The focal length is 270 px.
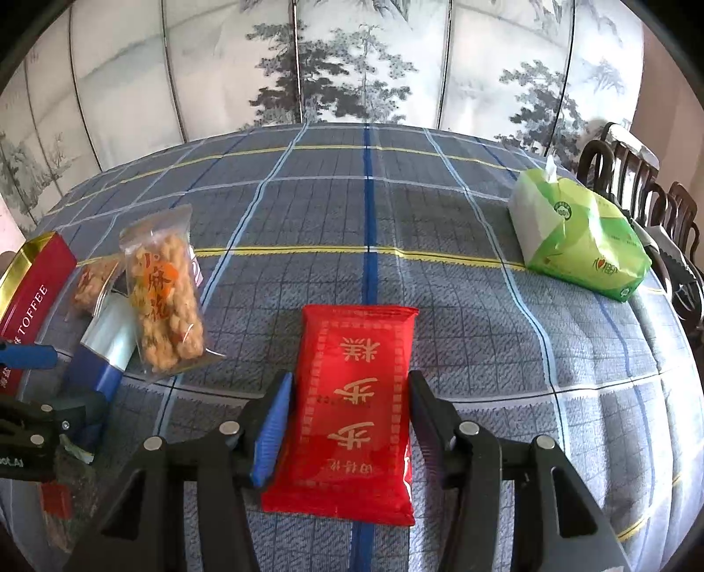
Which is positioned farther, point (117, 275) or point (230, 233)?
point (230, 233)

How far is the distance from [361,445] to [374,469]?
11 millimetres

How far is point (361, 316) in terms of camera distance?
13.3cm

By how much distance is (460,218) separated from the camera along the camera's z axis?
211 millimetres

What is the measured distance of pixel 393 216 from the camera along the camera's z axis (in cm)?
20.9

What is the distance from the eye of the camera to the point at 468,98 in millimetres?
677

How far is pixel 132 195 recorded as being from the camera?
27.8 centimetres

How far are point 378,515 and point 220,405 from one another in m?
0.088

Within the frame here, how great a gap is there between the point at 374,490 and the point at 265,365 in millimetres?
80

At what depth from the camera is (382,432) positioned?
0.095 meters

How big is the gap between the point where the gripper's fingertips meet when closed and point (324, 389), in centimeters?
2.3

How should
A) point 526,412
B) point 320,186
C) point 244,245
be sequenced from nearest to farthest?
point 526,412, point 244,245, point 320,186

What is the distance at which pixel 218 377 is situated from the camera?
12.6cm

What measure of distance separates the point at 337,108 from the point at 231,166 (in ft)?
2.141

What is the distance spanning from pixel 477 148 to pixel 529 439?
426 mm

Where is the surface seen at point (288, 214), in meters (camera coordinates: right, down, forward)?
(-0.048, -0.075, 0.213)

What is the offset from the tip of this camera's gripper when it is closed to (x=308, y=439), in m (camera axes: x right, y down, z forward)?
(-0.016, 0.016, -0.034)

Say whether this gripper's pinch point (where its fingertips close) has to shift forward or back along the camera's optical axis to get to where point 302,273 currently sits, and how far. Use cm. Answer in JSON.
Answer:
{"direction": "forward", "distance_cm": 4.0}

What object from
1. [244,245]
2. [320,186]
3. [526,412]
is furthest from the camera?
[320,186]

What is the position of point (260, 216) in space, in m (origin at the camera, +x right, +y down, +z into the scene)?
(-0.073, -0.075, 0.212)

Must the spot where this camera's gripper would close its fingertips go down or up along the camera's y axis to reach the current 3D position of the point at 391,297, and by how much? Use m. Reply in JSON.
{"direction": "up", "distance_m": 0.041}

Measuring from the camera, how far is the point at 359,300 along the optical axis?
155 mm

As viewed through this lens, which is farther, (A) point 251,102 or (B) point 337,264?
(A) point 251,102

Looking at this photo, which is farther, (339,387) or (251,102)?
(251,102)

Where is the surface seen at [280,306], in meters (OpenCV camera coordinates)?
(-0.038, 0.001, 0.154)

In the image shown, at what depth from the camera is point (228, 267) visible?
0.573ft

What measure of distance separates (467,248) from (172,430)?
0.224m
